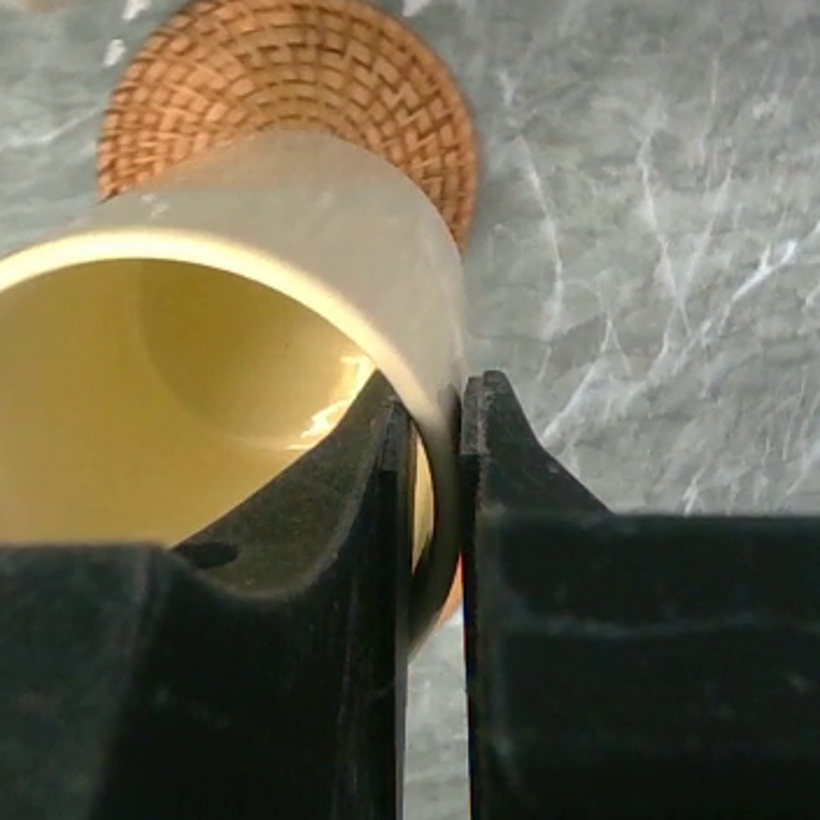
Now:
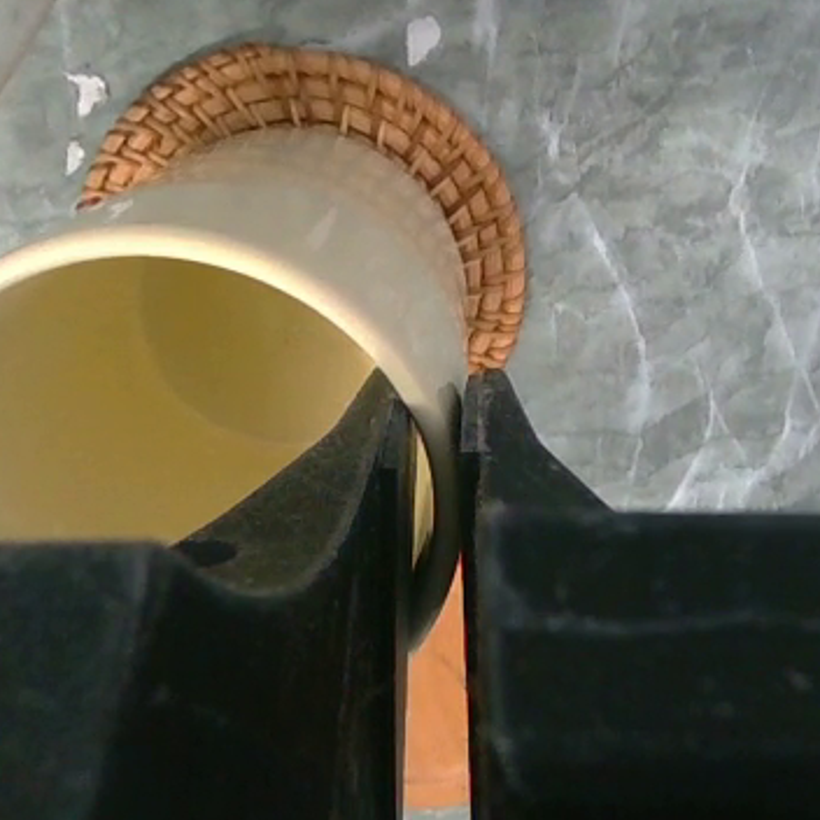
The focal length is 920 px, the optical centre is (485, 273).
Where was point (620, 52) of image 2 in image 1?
[567, 28]
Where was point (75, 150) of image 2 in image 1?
[117, 46]
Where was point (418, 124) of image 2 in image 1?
[407, 62]
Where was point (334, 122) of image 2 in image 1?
[340, 51]
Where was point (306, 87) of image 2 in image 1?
[323, 20]
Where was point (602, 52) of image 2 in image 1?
[553, 26]
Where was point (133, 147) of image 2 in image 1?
[172, 48]
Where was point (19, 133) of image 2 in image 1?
[69, 27]
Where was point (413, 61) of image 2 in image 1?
[407, 13]
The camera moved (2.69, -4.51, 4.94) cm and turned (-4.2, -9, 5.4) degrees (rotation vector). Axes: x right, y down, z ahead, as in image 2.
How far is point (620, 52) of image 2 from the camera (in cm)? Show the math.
Match in image 1: (567, 28)
Lens distortion: small
With the camera's turn undone = (567, 28) rotated by (4.2, 9, -5.4) degrees = (691, -67)
Shift in y = -67 - 52 = -119 px
Pixels from centre = -67 - 273 = -340 px
Depth = (focal length · move down - pixels from centre · move ahead) / shift = (920 · (-4.51) - (-340) · 4.94) / (-119) = (-4149.2 - (-1679.6)) / (-119) = -2469.6 / (-119) = 20.8 cm
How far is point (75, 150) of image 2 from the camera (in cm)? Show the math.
Match in image 1: (117, 46)
Lens distortion: small
With the camera's turn undone = (117, 46) rotated by (4.2, 9, -5.4) degrees = (249, 15)
Shift in x = 249 - 75 = 174 px
Pixels from centre = 249 - 485 = -236 px
Depth = (focal length · move right - pixels from centre · move ahead) / shift = (920 · 2.69 - (-236) · 4.94) / 174 = (2474.8 - (-1165.84)) / 174 = 3640.64 / 174 = 20.9 cm
